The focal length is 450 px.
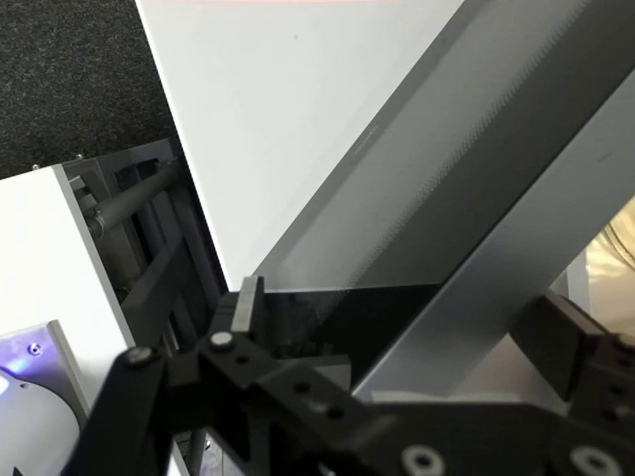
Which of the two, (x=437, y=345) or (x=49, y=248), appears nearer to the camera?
(x=437, y=345)

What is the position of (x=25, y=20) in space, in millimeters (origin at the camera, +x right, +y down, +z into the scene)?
(-747, -558, 1124)

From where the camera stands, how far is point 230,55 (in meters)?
0.352

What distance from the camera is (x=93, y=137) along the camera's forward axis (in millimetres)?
1212

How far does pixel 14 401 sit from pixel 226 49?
1.550 ft

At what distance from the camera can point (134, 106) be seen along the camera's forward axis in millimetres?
1208

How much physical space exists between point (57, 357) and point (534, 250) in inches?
22.72

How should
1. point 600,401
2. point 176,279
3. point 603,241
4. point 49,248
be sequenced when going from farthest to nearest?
1. point 176,279
2. point 49,248
3. point 603,241
4. point 600,401

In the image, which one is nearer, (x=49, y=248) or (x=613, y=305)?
(x=613, y=305)

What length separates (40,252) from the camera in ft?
1.711

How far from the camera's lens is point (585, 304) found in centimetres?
39.4

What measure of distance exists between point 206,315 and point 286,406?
1272 millimetres

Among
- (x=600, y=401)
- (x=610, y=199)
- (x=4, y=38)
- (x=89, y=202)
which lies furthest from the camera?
(x=4, y=38)

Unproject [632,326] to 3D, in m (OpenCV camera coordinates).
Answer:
(0.264, 0.074, 0.394)

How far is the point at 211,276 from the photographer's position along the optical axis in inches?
50.79

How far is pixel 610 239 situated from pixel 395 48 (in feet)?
0.770

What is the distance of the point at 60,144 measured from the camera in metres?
1.207

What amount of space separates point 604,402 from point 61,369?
608mm

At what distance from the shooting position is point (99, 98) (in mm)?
1192

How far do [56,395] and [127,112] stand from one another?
2.856 ft

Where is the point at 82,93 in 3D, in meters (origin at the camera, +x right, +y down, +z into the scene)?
(-0.630, -0.387, 1.183)

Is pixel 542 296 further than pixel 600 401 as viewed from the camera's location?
Yes

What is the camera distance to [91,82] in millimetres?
1180
